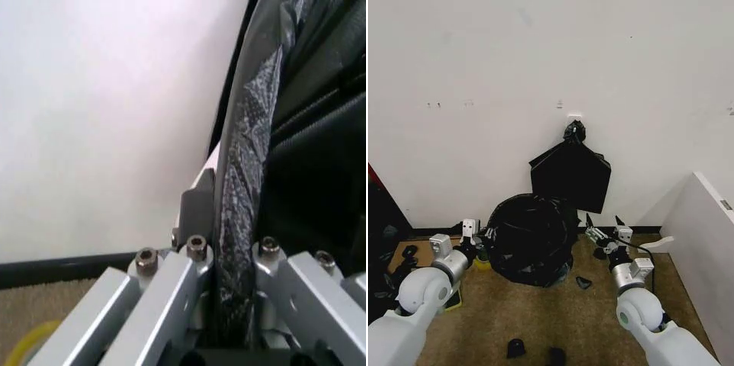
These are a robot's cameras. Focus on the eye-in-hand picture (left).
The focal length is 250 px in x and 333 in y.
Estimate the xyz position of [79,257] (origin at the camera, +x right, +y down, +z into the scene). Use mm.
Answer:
(-188, 102, 459)

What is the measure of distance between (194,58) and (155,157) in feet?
0.409

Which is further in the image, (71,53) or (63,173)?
(63,173)

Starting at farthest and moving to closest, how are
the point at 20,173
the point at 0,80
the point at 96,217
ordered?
the point at 96,217 → the point at 20,173 → the point at 0,80

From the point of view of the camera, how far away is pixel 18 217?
1.226ft

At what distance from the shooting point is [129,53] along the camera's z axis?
0.287 meters

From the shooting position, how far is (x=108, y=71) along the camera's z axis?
0.292 m

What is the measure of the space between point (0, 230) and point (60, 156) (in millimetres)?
141

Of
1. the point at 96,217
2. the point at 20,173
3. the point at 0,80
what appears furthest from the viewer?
the point at 96,217

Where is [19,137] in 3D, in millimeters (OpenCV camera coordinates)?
(-198, -42, 309)

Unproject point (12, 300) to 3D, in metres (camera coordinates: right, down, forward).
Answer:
(-0.289, 0.150, 0.430)

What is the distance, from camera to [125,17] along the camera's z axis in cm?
26.6

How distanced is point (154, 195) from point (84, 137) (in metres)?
0.138

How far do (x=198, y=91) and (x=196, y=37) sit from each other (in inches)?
2.21

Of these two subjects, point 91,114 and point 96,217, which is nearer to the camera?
point 91,114

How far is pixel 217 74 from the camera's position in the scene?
1.084 feet

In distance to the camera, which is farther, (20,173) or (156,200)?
(156,200)

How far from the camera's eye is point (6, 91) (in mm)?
277

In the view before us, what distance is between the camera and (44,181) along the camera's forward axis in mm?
351

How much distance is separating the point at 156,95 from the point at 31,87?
0.140 meters

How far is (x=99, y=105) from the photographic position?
1.025 ft

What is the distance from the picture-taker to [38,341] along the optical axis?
382mm

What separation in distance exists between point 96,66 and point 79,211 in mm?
187
